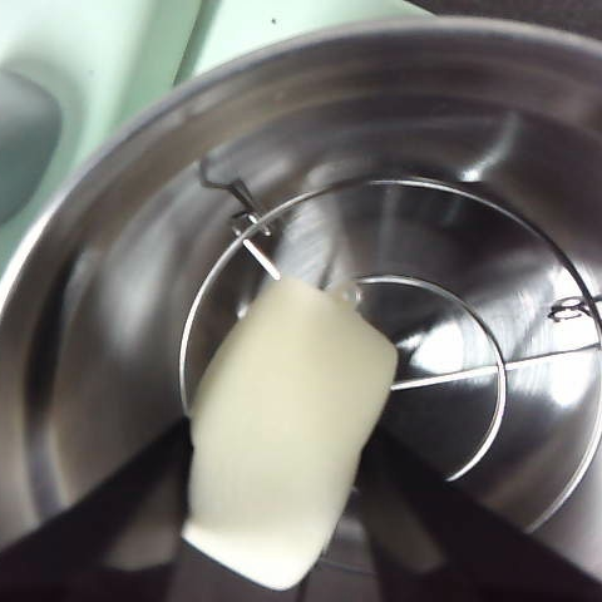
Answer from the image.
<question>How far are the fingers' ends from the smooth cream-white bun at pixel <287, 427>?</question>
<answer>About 2.1 centimeters from the smooth cream-white bun at pixel <287, 427>.</answer>
